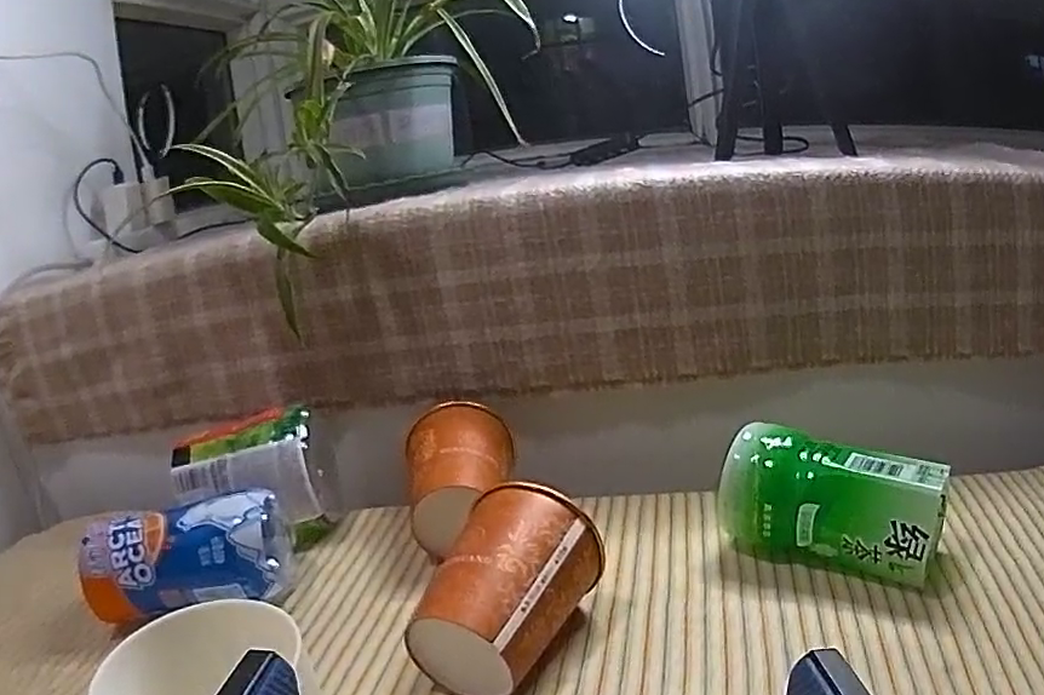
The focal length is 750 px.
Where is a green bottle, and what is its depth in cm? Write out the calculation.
Location: (796, 498)
Opposite edges: (818, 562), (844, 447)
Size in the image = √((844 - 818)² + (562 - 447)²) = 118 px
Actual size ≈ 6.0 cm
Distance = focal length · actual size / size in the image = 750 · 6.0 / 118 = 38.1 cm
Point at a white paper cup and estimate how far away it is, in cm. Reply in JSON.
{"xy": [156, 683], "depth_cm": 22.4}
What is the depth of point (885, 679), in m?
0.289
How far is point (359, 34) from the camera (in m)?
0.534
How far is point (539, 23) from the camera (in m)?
1.079
